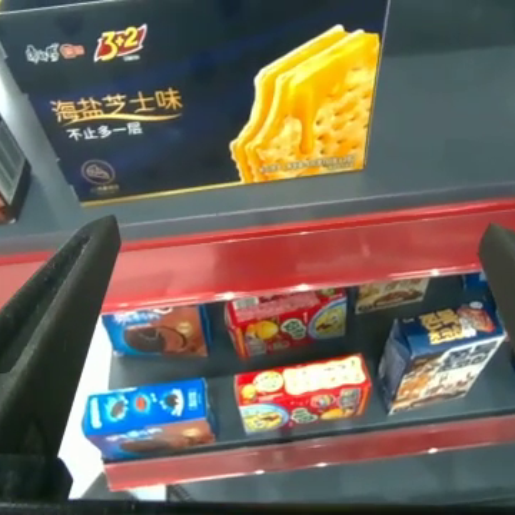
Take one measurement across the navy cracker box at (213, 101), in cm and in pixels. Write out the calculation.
Physical size ≈ 15.0 cm
Endpoints: (30, 101), (372, 101)
Size in pixels = 372 − 30 = 342 px
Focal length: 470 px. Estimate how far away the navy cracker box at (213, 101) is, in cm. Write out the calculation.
Depth = focal length × physical size ÷ size in pixels = 470 × 15.0 ÷ 342 = 20.6 cm
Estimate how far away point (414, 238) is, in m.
0.24
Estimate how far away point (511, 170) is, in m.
0.24
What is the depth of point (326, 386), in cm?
48.6
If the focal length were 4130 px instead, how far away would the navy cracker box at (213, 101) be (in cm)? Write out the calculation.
Depth = focal length × physical size ÷ size in pixels = 4130 × 15.0 ÷ 342 = 181.1 cm
